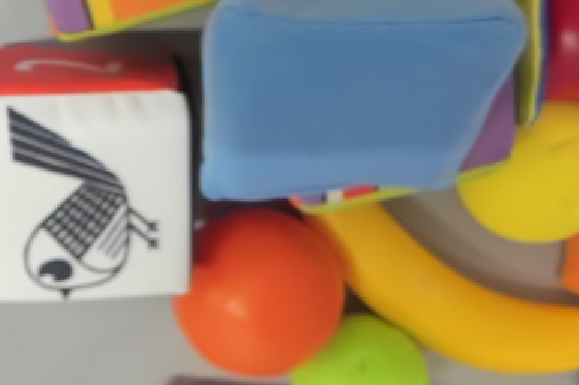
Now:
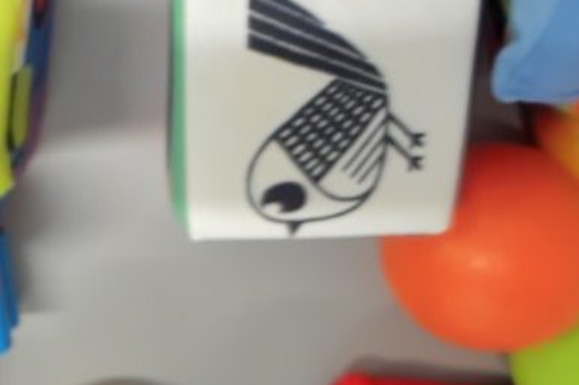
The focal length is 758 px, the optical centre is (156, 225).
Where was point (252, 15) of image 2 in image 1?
[14, 137]
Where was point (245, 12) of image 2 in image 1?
[8, 135]
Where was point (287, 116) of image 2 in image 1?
[50, 210]
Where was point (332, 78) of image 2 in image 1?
[82, 182]
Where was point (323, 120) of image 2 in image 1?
[78, 213]
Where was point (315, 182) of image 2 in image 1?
[78, 258]
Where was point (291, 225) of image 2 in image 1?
[63, 291]
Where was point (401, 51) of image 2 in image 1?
[133, 161]
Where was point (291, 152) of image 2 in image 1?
[57, 236]
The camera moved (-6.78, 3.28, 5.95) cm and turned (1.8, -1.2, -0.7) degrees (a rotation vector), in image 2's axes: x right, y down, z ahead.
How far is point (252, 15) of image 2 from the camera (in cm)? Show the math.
Match in image 1: (14, 137)
Lens distortion: small
With the camera's turn undone = (14, 137) rotated by (-1.8, 1.2, 0.7) degrees = (32, 160)
Parallax in x = 32 − 252 = -220 px
Pixels from centre = 32 − 156 = -124 px
Depth = (focal length × move right − pixels from centre × move ahead) ÷ parallax = (758 × (-6.78) − (-124) × 5.95) ÷ (-220) = (-5139.24 − (-737.8)) ÷ (-220) = -4401.44 ÷ (-220) = 20.0 cm
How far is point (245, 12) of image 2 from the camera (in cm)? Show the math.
Match in image 1: (8, 135)
Lens distortion: small
With the camera's turn undone = (8, 135) rotated by (-1.8, 1.2, 0.7) degrees = (26, 158)
Parallax in x = 26 − 245 = -219 px
Pixels from centre = 26 − 156 = -130 px
Depth = (focal length × move right − pixels from centre × move ahead) ÷ parallax = (758 × (-6.78) − (-130) × 5.95) ÷ (-219) = (-5139.24 − (-773.5)) ÷ (-219) = -4365.74 ÷ (-219) = 19.9 cm
